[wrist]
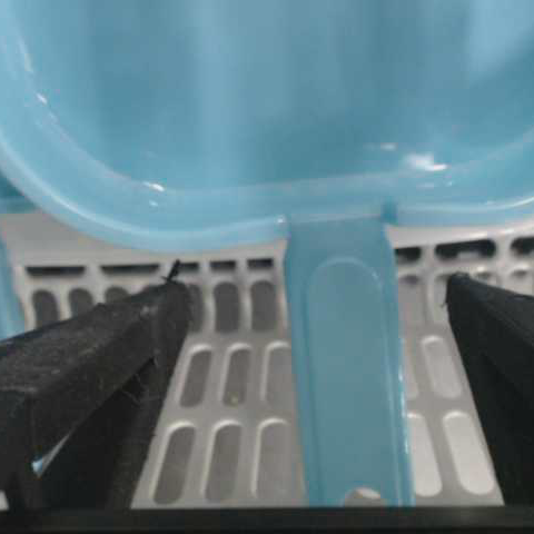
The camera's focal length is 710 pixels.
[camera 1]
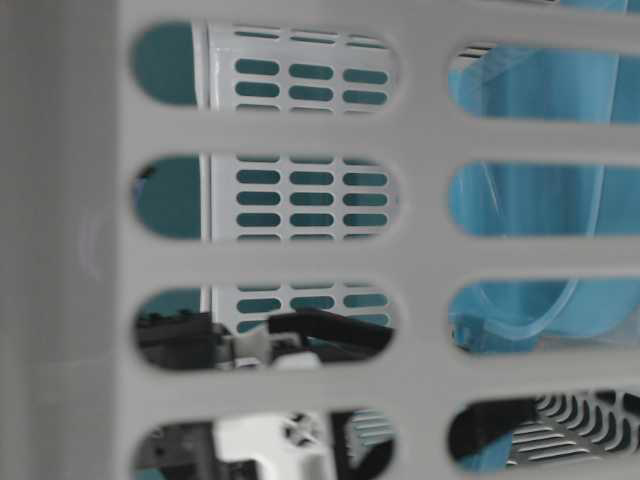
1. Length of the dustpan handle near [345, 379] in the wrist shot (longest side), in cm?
6.6
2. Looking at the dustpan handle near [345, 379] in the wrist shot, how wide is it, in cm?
2.5
